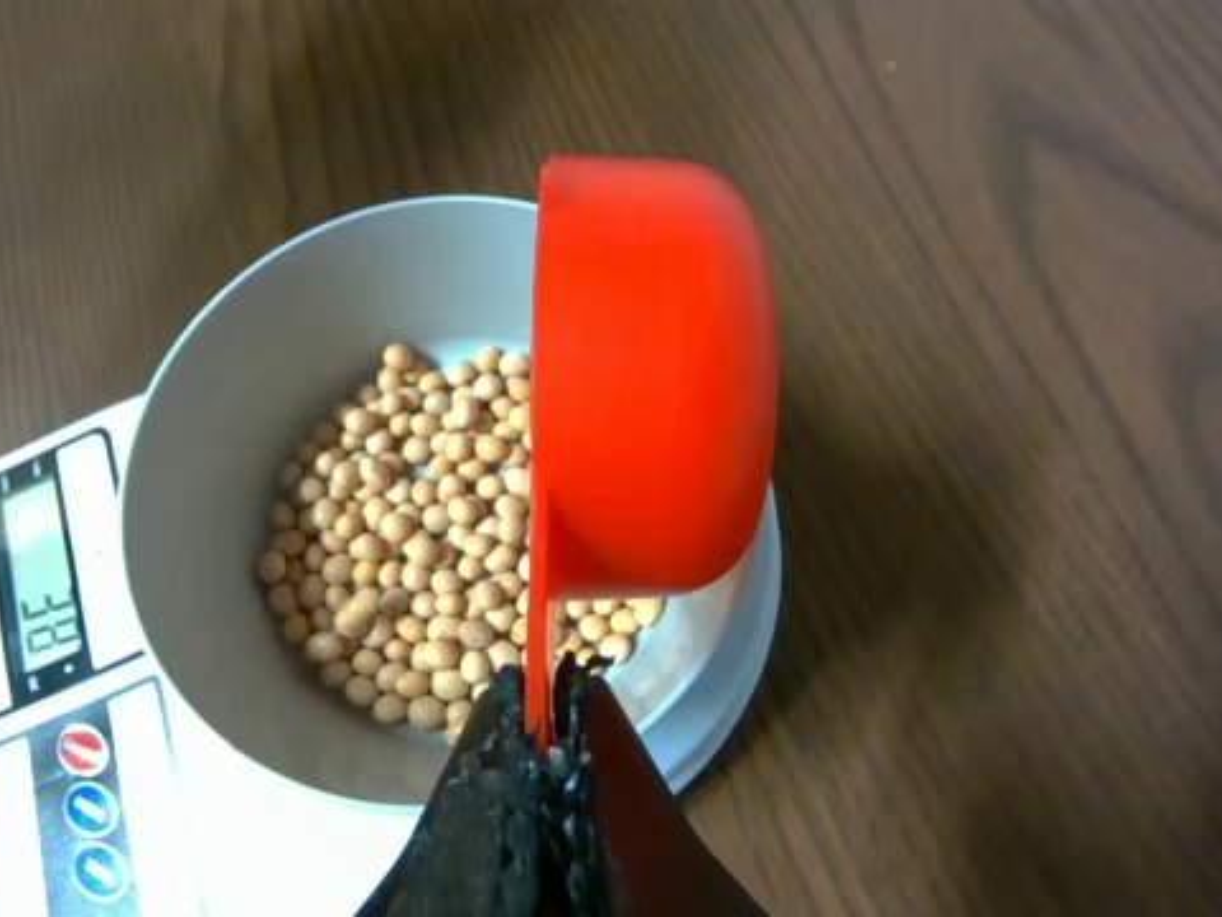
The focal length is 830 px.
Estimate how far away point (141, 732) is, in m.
0.203
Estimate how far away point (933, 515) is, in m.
0.228
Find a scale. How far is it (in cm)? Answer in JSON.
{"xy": [118, 816], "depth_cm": 19.8}
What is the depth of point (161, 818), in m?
0.195
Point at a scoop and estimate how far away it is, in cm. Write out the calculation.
Location: (658, 329)
Edges: (535, 453), (769, 458)
Span in the image = √((769 - 535)² + (458 - 453)²) = 234 px
Actual span ≈ 2.9 cm
Depth = focal length × actual span / span in the image = 830 × 2.9 / 234 = 10.3 cm
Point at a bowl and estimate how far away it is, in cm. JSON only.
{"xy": [413, 271], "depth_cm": 18.7}
